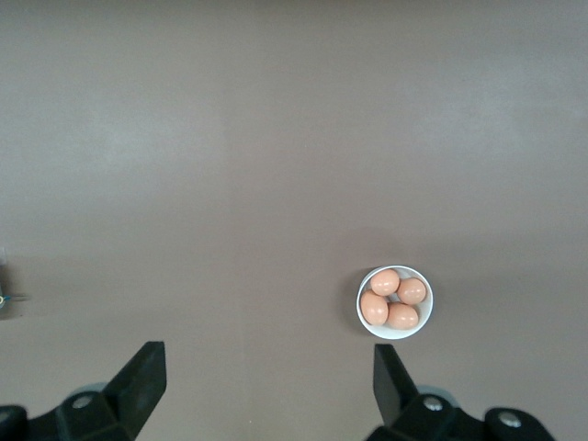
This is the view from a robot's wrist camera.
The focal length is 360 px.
Q1. What distance separates the point at (443,21) from the camera, in cm? Answer in a sentence.
A1. The point at (443,21) has a depth from the camera of 53.7 cm.

Q2. How far off is the point at (225,211) from whoever took this picture, in cm? Answer in a sentence.
A2. The camera is separated from the point at (225,211) by 57.1 cm.

Q3. Please tell me the depth of the point at (429,238) as seen from the camera. Answer in cm. Answer in a sentence.
A3. The point at (429,238) has a depth from the camera of 57.9 cm.

Q4. Need depth of the point at (429,270) from the camera. Answer in cm. Answer in a sentence.
A4. The distance between the lens and the point at (429,270) is 58.6 cm.

Q5. Is the point at (563,409) more distant from the camera than 110 cm? Write 1 for yes and 0 for no.
A5. 0

Q6. Let me know whether the point at (163,33) is farther from the camera than 30 cm. Write 1 for yes and 0 for no.
A6. 1

Q7. How much is the distance from the point at (443,21) to the point at (429,270), in cm? Answer in a sentence.
A7. From the point at (443,21) to the point at (429,270) it is 38.9 cm.

Q8. How much distance separates the camera from the point at (151,313), in cm? Answer in a sentence.
A8. The range from the camera to the point at (151,313) is 59.2 cm.

